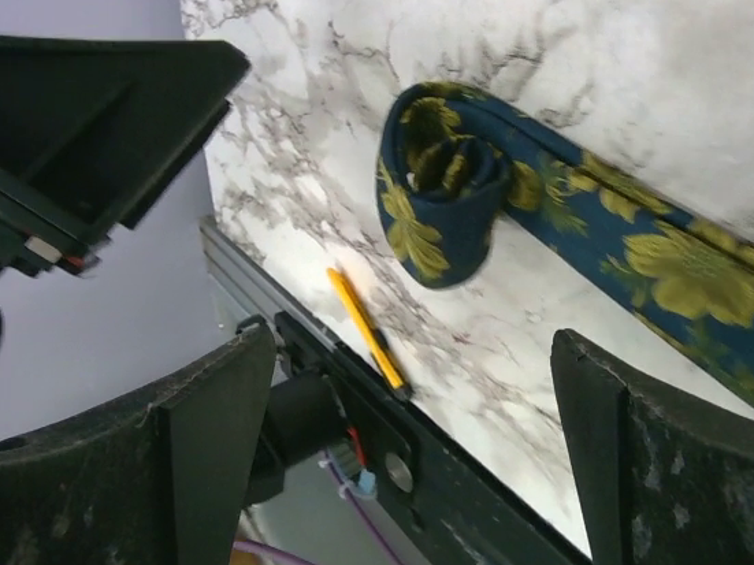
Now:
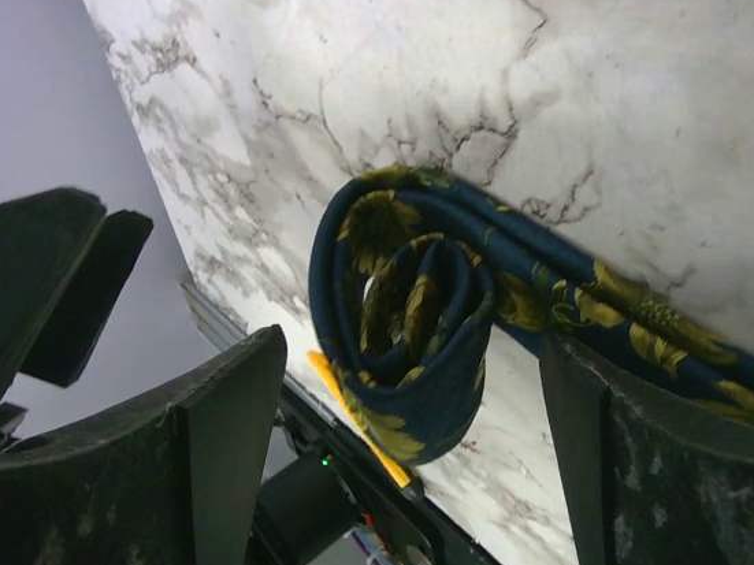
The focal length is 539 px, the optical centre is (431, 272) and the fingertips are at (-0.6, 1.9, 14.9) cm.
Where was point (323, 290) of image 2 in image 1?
[389, 150]
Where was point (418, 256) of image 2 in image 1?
[456, 146]
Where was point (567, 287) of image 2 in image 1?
[562, 167]
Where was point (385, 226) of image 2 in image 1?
[431, 128]
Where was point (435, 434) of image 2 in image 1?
[457, 259]
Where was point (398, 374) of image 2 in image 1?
[441, 199]
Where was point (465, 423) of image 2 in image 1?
[474, 266]
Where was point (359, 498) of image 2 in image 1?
[349, 412]
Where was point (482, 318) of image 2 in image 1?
[499, 185]
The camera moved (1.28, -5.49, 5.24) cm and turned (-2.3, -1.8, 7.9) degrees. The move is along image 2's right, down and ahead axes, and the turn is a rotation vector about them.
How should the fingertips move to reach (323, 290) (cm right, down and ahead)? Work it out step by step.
In image 1: (389, 150)
Lens distortion: small
Corrected for the turn = (389, 150) rotated by (2.3, 1.8, -7.9) degrees = (388, 133)
Parallax in y = 133 - 290 = -157 px
Pixels from centre = 133 - 272 = -139 px
Depth = (focal length × move down - pixels from centre × move ahead) / parallax = (539 × (-5.49) - (-139) × 5.24) / (-157) = (-2959.11 - (-728.36)) / (-157) = -2230.75 / (-157) = 14.2 cm
Right of the camera = (x - centre x) × depth / focal length = (323 - 431) × 14.2 / 539 = -2.8 cm
Down from the camera = (y - centre y) × depth / focal length = (290 - 272) × 14.2 / 539 = 0.5 cm
From the fingertips = (right, down, depth) - fingertips = (-2.8, 0.5, 14.2) - (-0.6, 1.9, 14.9) = (-2.2, -1.4, -0.7) cm
Between the fingers? maybe
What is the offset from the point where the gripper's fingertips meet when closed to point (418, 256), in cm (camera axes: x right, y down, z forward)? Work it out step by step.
In image 1: (456, 146)
Lens distortion: small
Corrected for the turn = (456, 146) rotated by (2.3, 1.8, -7.9) degrees = (454, 119)
Parallax in y = 119 - 256 = -137 px
Pixels from centre = 119 - 272 = -153 px
Depth = (focal length × move down - pixels from centre × move ahead) / parallax = (539 × (-5.49) - (-153) × 5.24) / (-137) = (-2959.11 - (-801.72)) / (-137) = -2157.39 / (-137) = 15.7 cm
Right of the camera = (x - centre x) × depth / focal length = (418 - 431) × 15.7 / 539 = -0.4 cm
Down from the camera = (y - centre y) × depth / focal length = (256 - 272) × 15.7 / 539 = -0.5 cm
From the fingertips = (right, down, depth) - fingertips = (-0.4, -0.5, 15.7) - (-0.6, 1.9, 14.9) = (0.2, -2.4, 0.8) cm
Between the fingers? no
